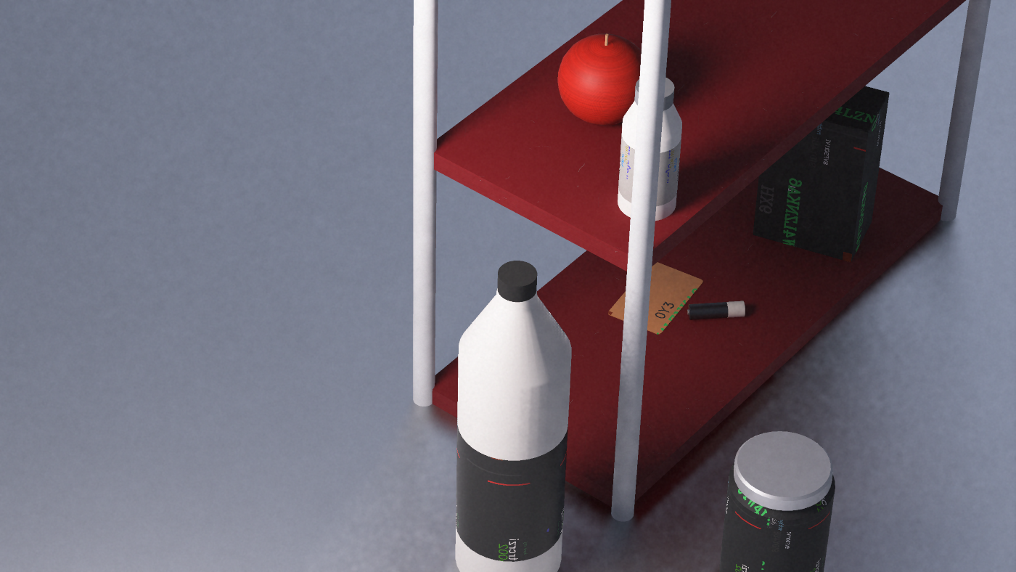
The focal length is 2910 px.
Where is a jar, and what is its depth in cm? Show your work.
Location: (778, 506)
Opposite edges: (726, 498), (831, 509)
Apparent size = √((831 − 726)² + (509 − 498)²) = 106 px
True size ≈ 8.4 cm
Depth = focal length × true size / apparent size = 2910 × 8.4 / 106 = 230.6 cm
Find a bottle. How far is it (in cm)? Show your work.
Location: (511, 431)
Opposite edges: (457, 415), (567, 417)
Apparent size = √((567 − 457)² + (417 − 415)²) = 110 px
True size ≈ 8.6 cm
Depth = focal length × true size / apparent size = 2910 × 8.6 / 110 = 227.5 cm
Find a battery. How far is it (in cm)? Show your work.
Location: (716, 310)
Opposite edges: (687, 312), (744, 308)
Apparent size = √((744 − 687)² + (312 − 308)²) = 57 px
True size ≈ 5.2 cm
Depth = focal length × true size / apparent size = 2910 × 5.2 / 57 = 265.5 cm
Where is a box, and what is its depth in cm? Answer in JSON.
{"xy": [826, 181], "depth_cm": 262.7}
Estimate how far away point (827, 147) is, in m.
2.603
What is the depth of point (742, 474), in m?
2.306
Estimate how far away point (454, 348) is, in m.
2.603
